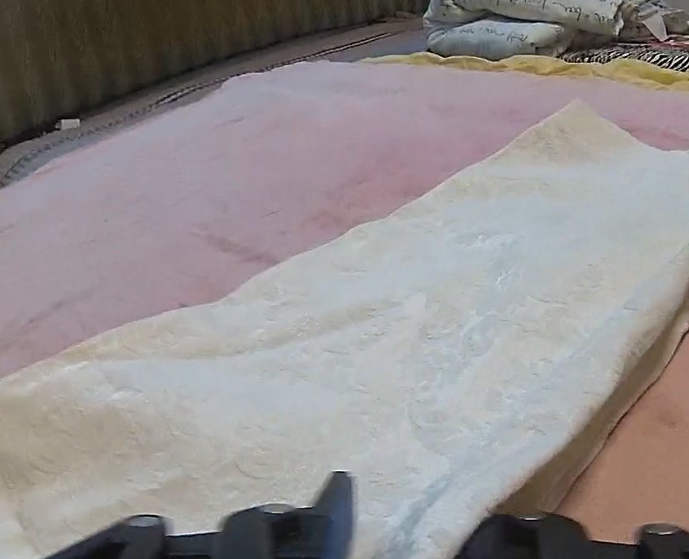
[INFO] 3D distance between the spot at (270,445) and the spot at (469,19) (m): 0.970
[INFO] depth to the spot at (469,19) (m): 0.976
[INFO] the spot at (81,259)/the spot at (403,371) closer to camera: spot at (403,371)
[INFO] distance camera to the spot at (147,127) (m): 0.684
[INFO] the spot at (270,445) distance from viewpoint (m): 0.180
